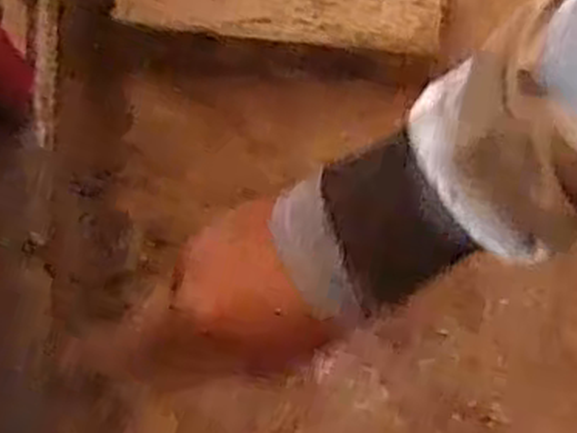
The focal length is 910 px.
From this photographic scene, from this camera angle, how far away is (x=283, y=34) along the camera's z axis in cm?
63.5

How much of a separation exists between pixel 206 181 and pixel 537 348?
10.07 inches

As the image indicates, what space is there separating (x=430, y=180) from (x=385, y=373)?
23.6 cm

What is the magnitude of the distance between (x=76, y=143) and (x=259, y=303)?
0.912 ft

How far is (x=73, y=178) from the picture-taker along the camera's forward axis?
63.9cm

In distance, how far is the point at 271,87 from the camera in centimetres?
67.8

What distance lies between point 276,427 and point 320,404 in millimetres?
32

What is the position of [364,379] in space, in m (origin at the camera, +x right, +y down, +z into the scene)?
(0.049, 0.105, 0.595)

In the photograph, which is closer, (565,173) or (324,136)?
(565,173)

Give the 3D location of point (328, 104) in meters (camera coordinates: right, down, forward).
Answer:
(0.030, -0.084, 0.675)

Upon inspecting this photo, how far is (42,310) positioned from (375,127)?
0.264m

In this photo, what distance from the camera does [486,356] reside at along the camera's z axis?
0.587 meters

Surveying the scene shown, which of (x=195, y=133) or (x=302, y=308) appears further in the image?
(x=195, y=133)

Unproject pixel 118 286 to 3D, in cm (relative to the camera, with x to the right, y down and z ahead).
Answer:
(-11.4, 4.7, 62.4)

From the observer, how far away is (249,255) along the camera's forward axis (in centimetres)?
44.2

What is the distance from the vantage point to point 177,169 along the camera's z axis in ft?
2.162

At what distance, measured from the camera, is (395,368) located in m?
0.594

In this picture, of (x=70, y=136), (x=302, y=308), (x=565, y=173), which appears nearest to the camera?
(x=565, y=173)

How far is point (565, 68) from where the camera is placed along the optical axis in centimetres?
34.9

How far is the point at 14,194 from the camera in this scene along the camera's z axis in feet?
2.036

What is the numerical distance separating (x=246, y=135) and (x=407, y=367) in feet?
0.672

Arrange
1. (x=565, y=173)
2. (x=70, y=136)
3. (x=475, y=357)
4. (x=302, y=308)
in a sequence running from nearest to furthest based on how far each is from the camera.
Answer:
(x=565, y=173)
(x=302, y=308)
(x=475, y=357)
(x=70, y=136)
